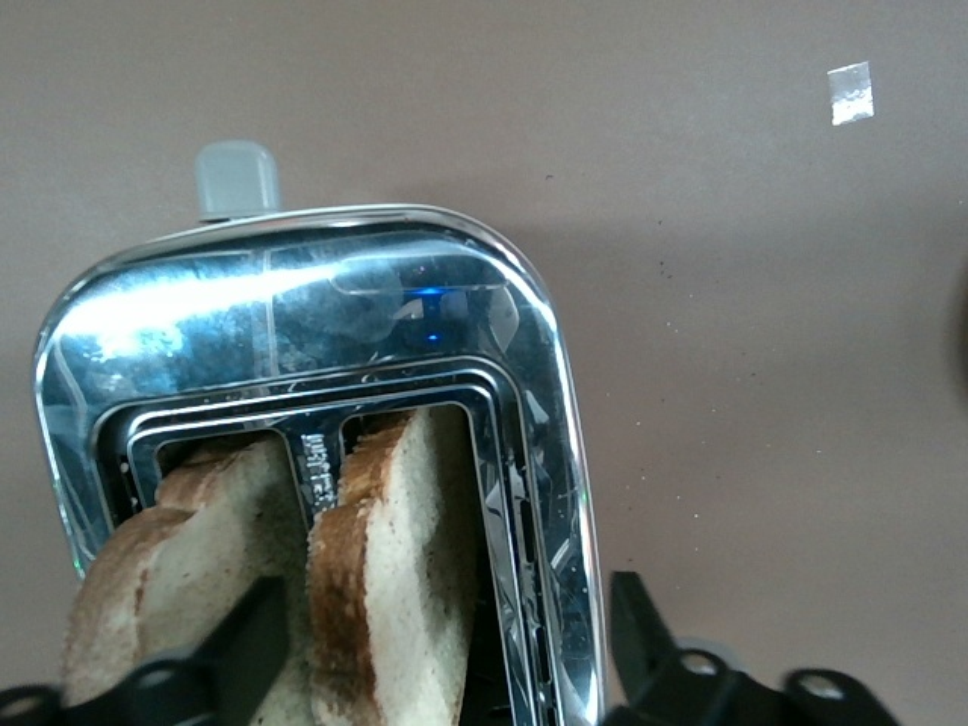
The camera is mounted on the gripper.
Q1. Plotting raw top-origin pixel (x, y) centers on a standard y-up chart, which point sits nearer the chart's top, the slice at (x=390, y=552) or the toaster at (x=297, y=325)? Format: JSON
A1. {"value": "the slice"}

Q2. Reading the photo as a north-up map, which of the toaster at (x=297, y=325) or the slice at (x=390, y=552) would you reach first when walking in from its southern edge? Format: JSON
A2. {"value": "the slice"}

